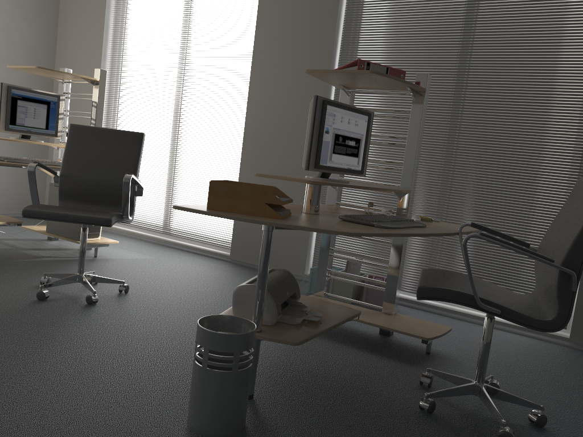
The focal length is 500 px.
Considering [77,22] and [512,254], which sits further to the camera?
[77,22]

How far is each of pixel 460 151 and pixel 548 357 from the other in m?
1.51

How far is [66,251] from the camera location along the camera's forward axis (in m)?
4.27

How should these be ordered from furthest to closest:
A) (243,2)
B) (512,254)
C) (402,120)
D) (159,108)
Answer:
(159,108)
(243,2)
(402,120)
(512,254)

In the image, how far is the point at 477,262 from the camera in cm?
366

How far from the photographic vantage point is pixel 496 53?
3.56m

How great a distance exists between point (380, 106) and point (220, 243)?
6.64 feet

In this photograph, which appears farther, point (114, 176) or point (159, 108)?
point (159, 108)

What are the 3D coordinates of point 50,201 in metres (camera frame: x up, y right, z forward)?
(0.15, -2.03, 4.26)

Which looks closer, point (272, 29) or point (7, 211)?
point (272, 29)

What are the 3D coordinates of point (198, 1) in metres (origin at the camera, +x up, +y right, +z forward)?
(2.16, -0.93, 5.04)

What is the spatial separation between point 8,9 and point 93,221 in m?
3.87

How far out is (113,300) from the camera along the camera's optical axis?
3.09 metres

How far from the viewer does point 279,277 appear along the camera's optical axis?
91.1 inches

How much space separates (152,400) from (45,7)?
537cm

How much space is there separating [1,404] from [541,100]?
3.49 meters

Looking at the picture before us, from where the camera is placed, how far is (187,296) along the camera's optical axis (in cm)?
337

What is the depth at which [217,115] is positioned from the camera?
195 inches

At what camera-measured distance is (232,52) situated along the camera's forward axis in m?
4.85

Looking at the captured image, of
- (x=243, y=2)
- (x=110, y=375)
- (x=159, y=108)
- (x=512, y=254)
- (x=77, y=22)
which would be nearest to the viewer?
(x=110, y=375)

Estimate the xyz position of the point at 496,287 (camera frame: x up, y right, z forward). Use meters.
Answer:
(-0.31, 0.93, 2.28)

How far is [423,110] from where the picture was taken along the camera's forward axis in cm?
290

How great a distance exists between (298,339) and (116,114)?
449 centimetres
